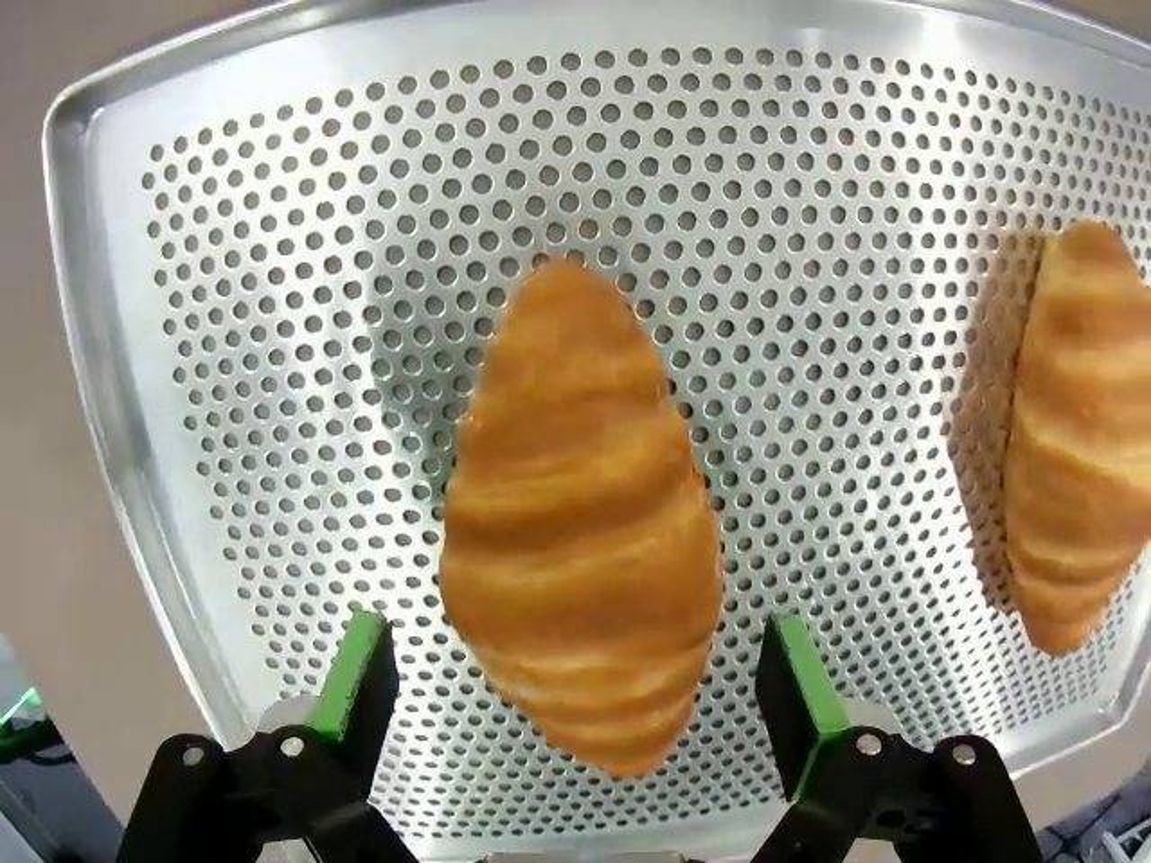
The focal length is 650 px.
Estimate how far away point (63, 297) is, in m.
0.14
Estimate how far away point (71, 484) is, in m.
0.17
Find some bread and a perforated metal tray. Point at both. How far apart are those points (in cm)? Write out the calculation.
Bread: at (581, 583), depth ~ 13.4 cm
Perforated metal tray: at (306, 198), depth ~ 14.6 cm
Gap across the image ~ 11.4 cm
Depth gap = 14.6 - 13.4 = 1.2 cm
Straight-line distance = sqrt(gap across the image**2 + depth gap**2) = sqrt(11.4**2 + 1.2**2) = 11.5 cm
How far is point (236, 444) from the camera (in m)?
0.17
